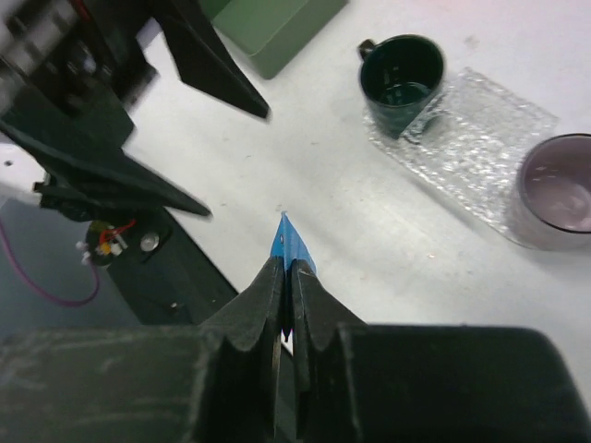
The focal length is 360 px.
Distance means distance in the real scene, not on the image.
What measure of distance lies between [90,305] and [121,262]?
0.083m

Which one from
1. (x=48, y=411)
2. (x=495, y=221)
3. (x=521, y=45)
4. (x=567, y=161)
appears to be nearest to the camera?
(x=48, y=411)

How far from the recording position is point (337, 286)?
43.4 centimetres

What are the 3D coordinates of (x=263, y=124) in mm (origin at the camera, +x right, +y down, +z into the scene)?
(-44, -142, 536)

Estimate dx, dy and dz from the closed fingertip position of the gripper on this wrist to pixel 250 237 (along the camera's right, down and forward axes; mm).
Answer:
(-55, 5, 344)

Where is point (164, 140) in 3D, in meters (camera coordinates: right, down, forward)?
(-0.213, -0.131, 0.599)

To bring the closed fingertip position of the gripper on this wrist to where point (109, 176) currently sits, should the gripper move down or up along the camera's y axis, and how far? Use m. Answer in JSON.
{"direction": "up", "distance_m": 0.042}

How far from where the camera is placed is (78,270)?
586 millimetres

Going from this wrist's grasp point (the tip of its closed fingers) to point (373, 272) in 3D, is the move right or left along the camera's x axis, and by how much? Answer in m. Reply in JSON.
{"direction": "right", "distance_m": 0.096}

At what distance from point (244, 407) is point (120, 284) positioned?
55.6cm

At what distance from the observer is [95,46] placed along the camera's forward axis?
201 millimetres

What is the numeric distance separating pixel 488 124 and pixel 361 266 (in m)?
0.216

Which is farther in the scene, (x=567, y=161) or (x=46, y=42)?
(x=567, y=161)

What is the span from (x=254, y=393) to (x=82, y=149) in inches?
6.81

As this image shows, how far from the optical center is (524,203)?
30.7 cm

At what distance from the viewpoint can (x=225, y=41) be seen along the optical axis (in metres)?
0.571

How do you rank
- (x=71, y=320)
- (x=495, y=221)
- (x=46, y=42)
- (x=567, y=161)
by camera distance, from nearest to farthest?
(x=46, y=42) → (x=567, y=161) → (x=495, y=221) → (x=71, y=320)

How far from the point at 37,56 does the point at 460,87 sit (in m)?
0.407

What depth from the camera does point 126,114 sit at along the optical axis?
237 mm

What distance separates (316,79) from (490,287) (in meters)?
0.355

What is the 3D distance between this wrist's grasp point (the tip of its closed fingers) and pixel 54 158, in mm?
131

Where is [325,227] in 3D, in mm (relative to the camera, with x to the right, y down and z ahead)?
(40, 9, 459)

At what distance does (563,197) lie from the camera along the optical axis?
0.365 meters

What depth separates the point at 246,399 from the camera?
55 mm

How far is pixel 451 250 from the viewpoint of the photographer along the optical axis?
400 mm

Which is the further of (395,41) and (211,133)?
(211,133)

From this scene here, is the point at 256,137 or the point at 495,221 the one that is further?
the point at 256,137
